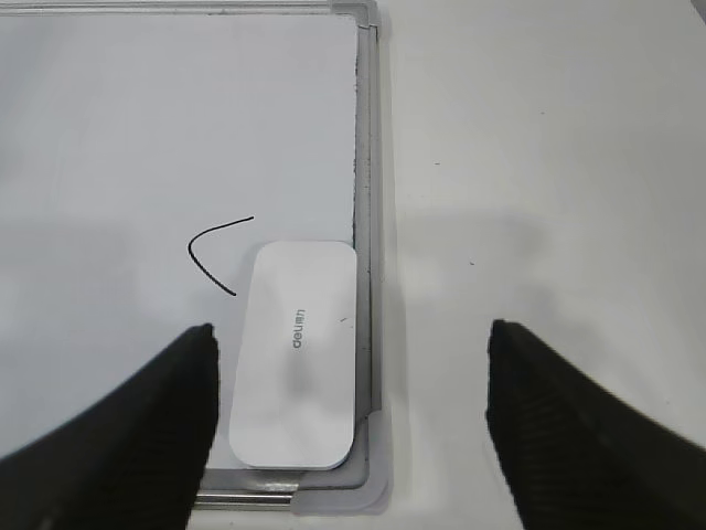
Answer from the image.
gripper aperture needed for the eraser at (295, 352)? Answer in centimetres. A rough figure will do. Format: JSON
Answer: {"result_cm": 6}
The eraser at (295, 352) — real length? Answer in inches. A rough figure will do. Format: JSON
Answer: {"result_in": 5}
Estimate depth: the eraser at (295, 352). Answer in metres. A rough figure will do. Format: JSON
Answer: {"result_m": 0.28}
